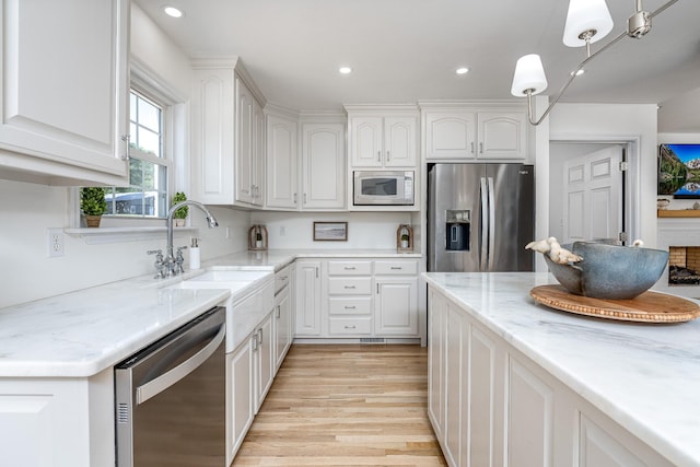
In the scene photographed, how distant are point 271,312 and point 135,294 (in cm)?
103

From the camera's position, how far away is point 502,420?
40.1 inches

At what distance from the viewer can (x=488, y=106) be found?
10.4 feet

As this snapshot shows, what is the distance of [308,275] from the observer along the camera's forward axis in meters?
3.24

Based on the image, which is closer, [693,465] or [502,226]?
[693,465]

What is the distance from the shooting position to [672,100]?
3.33m

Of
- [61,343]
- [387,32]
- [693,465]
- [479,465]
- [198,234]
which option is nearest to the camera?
[693,465]

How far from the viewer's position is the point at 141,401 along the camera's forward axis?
33.6 inches

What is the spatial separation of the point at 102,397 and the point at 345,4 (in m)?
2.01

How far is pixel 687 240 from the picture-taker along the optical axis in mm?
4457

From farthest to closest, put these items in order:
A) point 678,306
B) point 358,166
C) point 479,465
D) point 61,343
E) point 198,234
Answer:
point 358,166
point 198,234
point 479,465
point 678,306
point 61,343

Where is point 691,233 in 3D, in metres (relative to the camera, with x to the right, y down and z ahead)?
(4.60, 0.00, 4.45)

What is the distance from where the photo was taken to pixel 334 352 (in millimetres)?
3078

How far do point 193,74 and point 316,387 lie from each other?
2.47m

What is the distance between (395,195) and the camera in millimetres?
3320

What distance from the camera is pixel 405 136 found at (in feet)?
10.9

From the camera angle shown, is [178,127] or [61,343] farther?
[178,127]

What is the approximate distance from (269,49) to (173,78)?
664 millimetres

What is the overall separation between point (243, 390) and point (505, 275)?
156cm

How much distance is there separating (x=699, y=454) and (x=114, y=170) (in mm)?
1620

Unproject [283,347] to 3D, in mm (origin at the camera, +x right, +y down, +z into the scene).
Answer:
(-551, 948, 2760)

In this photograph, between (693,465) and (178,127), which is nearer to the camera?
(693,465)

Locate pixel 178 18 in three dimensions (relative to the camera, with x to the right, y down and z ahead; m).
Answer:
(-1.00, -1.26, 1.93)
